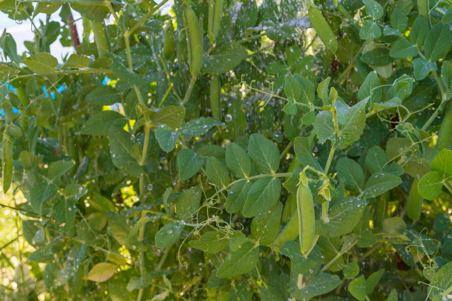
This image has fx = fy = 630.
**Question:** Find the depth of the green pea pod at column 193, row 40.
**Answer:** 72.7 cm.

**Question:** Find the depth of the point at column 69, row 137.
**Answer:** 96.0 cm.

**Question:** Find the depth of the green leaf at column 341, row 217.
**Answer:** 65.9 cm.

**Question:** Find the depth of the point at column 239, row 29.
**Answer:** 82.0 cm.

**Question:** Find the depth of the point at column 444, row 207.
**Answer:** 90.0 cm.

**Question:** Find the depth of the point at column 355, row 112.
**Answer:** 58.8 cm.

